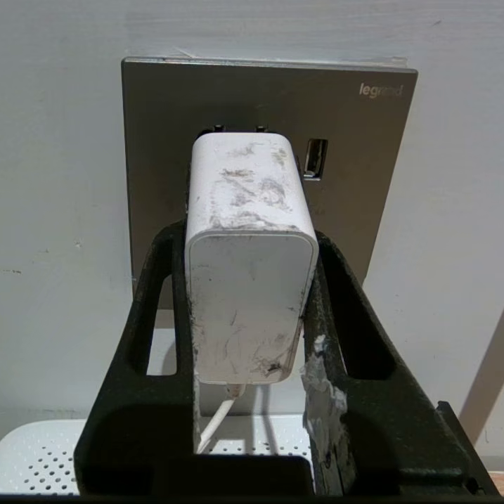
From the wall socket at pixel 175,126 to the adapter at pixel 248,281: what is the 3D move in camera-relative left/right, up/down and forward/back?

right: 1.9 centimeters; down: 4.6 centimeters; back: 3.4 centimeters

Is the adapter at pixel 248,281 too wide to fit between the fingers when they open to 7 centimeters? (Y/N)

N

